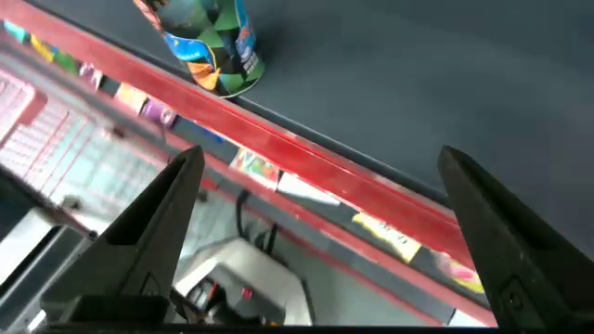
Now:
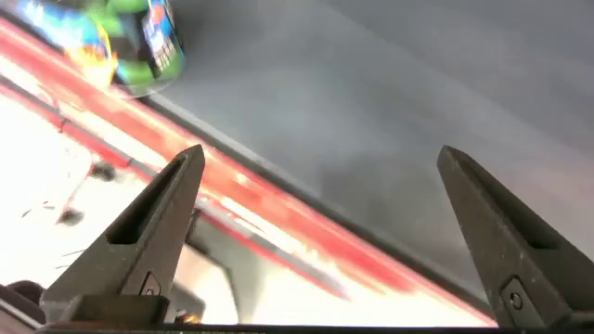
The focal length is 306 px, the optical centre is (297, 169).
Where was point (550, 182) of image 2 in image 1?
out of view
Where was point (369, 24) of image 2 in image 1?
[388, 0]
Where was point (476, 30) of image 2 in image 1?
out of view
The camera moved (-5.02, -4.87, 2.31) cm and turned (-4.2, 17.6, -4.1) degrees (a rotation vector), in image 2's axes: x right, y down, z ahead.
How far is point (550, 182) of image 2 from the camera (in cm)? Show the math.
Match in image 1: out of view, so can't triangulate
Depth by eye ≈ 22.8 cm
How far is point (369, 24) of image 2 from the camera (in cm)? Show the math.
Match in image 1: (388, 0)
Lens distortion: small
With the camera's turn undone = (388, 0) rotated by (4.2, -17.6, 4.1) degrees = (306, -18)
Disparity in x = 306 − 369 = -63 px
Pixels from centre = 306 − 297 = 9 px
Depth = (focal length × move right − pixels from centre × move ahead) ÷ disparity = (306 × (-5.02) − 9 × 2.31) ÷ (-63) = (-1536.12 − 20.79) ÷ (-63) = -1556.91 ÷ (-63) = 24.7 cm
